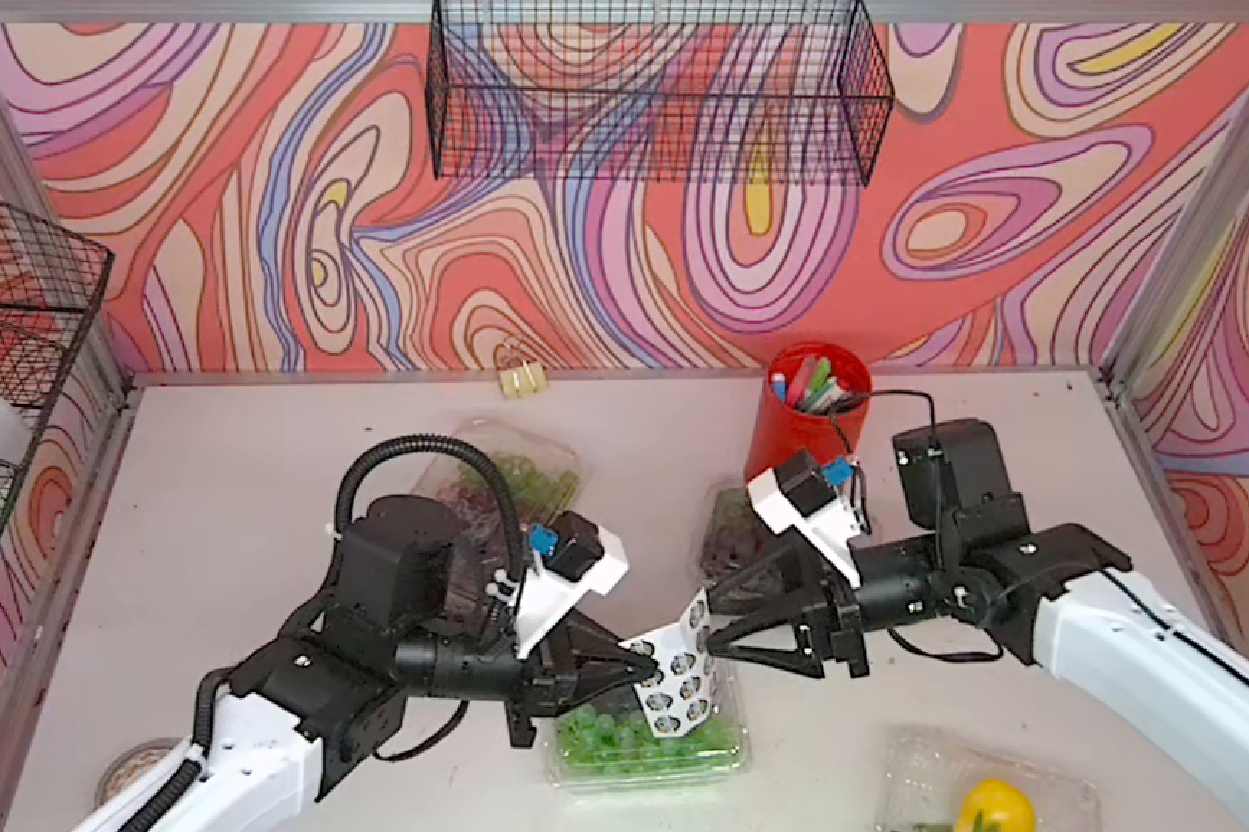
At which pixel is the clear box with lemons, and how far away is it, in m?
(952, 831), 0.851 m
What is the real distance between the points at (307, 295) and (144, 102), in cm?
26.3
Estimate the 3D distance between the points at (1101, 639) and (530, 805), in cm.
51.2
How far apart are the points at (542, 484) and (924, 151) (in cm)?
50.3
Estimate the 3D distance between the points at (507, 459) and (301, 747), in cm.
58.5
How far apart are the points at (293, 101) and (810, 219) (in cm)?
53.7
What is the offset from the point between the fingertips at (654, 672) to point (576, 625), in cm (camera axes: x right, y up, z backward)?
-5.3, 3.6, 2.9
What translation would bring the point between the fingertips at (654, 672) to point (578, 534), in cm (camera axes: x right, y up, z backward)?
-5.2, 9.9, 9.0
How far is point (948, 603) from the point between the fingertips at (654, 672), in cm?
19.5
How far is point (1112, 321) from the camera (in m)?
1.218
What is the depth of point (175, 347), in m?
1.234
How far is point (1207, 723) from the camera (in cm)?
50.7
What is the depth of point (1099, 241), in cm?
113.0
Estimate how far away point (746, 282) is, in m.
1.181
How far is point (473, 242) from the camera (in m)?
1.120
